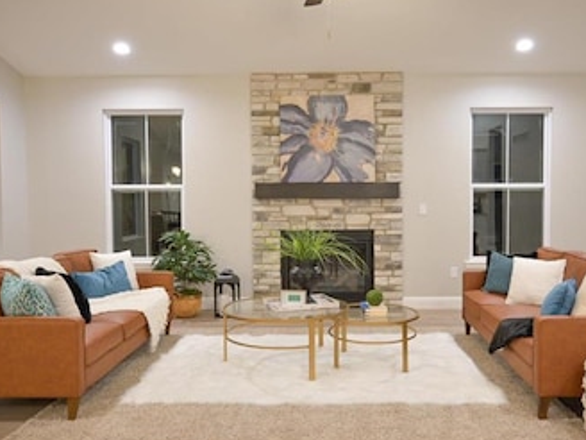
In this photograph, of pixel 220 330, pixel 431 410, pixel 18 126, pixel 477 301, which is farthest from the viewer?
pixel 18 126

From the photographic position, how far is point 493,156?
6062 millimetres

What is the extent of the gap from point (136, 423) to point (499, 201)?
4.69 meters

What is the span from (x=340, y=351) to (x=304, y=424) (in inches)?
53.9

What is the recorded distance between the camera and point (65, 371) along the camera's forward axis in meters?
3.13

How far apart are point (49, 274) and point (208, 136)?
8.98 ft

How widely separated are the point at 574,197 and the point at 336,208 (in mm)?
2746

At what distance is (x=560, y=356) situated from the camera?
2924mm

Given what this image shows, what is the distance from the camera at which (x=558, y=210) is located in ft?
19.4

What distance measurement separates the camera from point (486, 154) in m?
6.06

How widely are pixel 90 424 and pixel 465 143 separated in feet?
15.4

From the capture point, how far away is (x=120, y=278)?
15.7 ft

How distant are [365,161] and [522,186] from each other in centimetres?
190

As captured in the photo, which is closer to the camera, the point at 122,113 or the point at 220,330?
the point at 220,330

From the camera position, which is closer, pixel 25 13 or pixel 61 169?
pixel 25 13

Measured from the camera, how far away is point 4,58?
579 centimetres

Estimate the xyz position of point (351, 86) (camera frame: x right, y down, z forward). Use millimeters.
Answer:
(672, -1518, 5919)

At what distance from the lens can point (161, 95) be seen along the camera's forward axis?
616 centimetres

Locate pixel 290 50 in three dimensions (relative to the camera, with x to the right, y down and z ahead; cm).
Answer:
(-2, -179, 554)

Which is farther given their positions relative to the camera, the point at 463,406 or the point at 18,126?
the point at 18,126

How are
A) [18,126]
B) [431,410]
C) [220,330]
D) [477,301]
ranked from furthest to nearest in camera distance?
[18,126], [220,330], [477,301], [431,410]

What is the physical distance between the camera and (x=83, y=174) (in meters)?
6.26

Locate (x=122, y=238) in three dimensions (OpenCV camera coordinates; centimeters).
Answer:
(-202, 22, 643)
